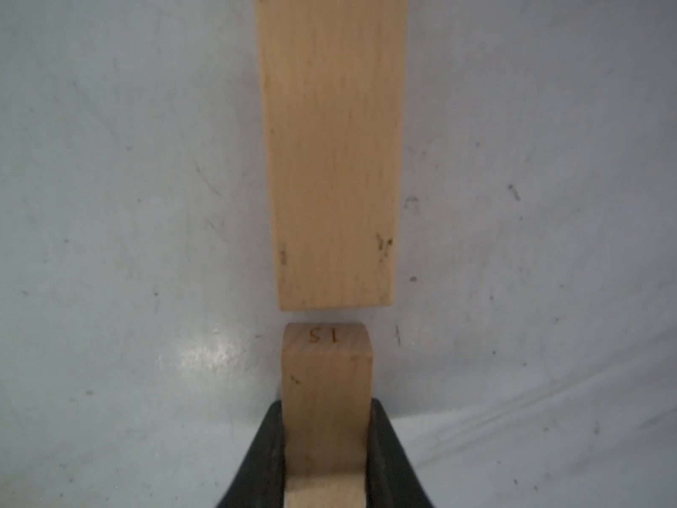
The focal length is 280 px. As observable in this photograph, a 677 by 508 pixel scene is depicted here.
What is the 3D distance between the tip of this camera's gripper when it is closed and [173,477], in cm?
5.9

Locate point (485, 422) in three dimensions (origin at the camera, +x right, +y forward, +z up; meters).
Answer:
(0.050, 0.100, -0.054)

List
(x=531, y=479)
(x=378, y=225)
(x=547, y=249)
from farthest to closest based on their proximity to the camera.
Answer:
(x=531, y=479), (x=547, y=249), (x=378, y=225)

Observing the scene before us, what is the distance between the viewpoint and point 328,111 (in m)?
0.06

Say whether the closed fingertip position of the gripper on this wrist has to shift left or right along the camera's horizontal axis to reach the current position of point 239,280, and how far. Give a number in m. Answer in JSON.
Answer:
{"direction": "left", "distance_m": 0.025}

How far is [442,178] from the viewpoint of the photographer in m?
0.08

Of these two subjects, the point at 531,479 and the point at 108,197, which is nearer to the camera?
the point at 108,197

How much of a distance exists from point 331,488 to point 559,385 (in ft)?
0.26

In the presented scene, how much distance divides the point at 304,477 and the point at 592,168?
0.11 m

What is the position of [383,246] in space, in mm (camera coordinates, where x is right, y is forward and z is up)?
(10, 66, 2)

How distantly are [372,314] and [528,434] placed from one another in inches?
2.83

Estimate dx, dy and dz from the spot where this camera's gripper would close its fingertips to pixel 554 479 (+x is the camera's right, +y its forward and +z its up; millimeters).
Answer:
(84, 14, -27)

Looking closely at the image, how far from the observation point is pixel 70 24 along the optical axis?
61 mm

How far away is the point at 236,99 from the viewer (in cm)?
6.9

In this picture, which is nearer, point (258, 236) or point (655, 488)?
point (258, 236)

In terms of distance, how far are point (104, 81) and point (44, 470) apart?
0.12 metres

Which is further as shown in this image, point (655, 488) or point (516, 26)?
point (655, 488)

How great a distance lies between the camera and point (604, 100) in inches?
2.97

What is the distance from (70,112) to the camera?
0.07m

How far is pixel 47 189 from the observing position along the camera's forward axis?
0.07 meters

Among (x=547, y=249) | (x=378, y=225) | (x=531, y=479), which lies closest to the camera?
(x=378, y=225)

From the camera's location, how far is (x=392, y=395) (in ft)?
0.31

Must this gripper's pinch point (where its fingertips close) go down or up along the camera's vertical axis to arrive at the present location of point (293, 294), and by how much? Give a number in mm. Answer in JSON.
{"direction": "up", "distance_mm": 42}

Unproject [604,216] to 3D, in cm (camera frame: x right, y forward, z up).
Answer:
(7.5, 8.4, 1.0)

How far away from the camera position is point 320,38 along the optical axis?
5.5 centimetres

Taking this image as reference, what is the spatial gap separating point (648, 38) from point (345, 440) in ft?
0.40
